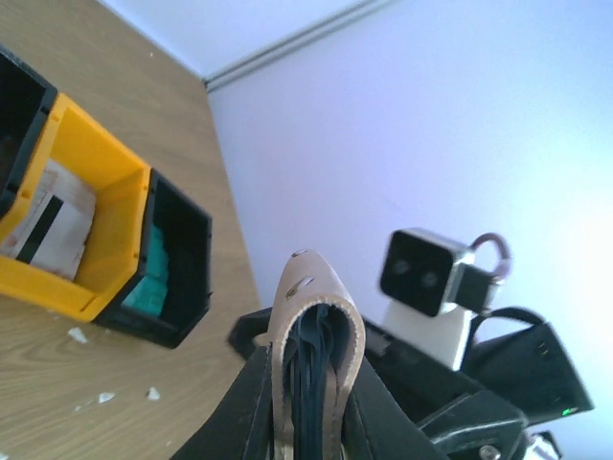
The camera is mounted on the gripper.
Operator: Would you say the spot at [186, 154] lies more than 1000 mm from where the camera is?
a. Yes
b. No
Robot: b.
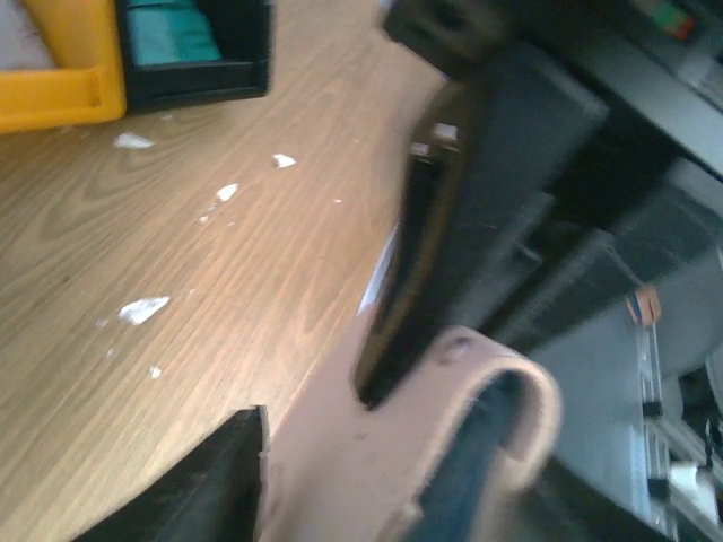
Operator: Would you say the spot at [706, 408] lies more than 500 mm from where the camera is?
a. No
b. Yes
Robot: b.
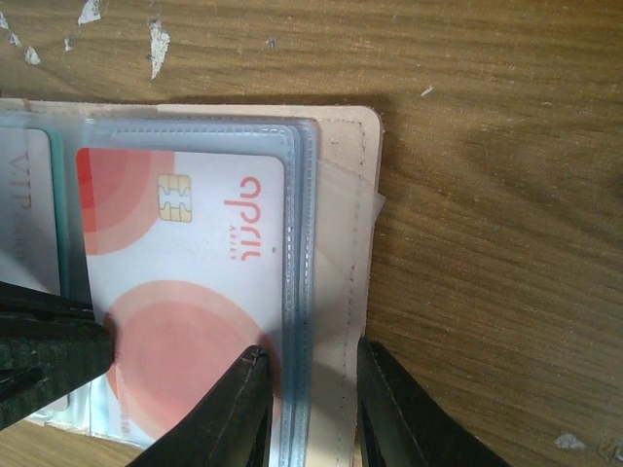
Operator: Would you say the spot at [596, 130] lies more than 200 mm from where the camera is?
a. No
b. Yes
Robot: a.
